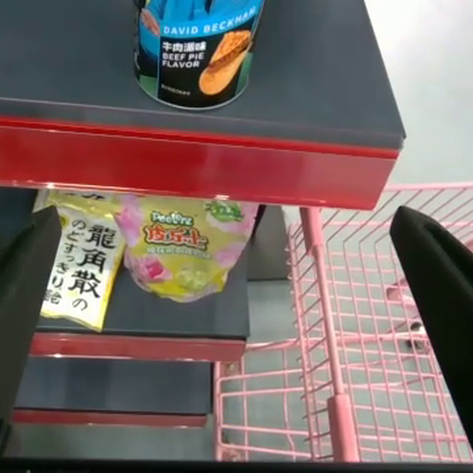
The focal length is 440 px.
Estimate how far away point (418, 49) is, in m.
1.86
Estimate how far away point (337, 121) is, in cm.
23.9
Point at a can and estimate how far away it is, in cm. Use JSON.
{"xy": [196, 33], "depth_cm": 19.4}
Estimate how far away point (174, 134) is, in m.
0.23
